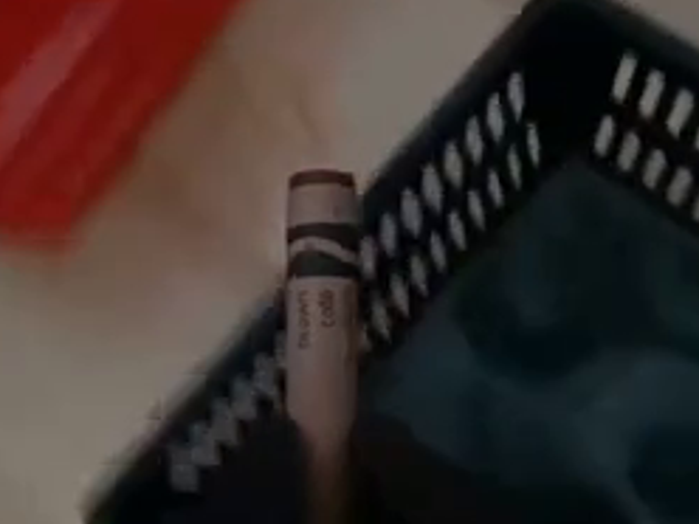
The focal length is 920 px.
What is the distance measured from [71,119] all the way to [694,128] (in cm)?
14.6

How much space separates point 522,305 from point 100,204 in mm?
126

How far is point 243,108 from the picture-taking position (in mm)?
264

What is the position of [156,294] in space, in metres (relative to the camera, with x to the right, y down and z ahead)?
(-0.055, 0.009, 0.256)

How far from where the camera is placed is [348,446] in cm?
9.8

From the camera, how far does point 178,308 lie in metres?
0.25

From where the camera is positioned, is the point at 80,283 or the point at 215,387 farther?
the point at 80,283

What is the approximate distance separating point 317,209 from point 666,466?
0.14 meters

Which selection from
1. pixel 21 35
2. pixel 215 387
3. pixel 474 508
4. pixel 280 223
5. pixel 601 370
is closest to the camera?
pixel 474 508

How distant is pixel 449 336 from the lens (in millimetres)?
228

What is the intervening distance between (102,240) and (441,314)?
10.3 centimetres

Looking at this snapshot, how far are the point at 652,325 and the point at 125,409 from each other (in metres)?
0.14

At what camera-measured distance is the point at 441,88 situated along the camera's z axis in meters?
0.25

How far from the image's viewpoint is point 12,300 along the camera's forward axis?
0.27m

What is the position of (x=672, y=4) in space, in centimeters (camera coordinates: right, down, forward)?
(8.1, -6.5, 24.4)

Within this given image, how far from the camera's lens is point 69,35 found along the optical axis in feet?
0.93

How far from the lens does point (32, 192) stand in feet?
0.76

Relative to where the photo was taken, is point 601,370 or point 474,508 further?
point 601,370

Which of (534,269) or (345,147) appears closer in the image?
(534,269)

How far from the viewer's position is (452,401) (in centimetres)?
22.4

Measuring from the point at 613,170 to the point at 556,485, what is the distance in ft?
0.25

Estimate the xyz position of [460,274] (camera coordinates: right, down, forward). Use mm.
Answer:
(27, 3, 231)

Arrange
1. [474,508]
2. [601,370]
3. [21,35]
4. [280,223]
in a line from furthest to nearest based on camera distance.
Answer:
1. [21,35]
2. [280,223]
3. [601,370]
4. [474,508]
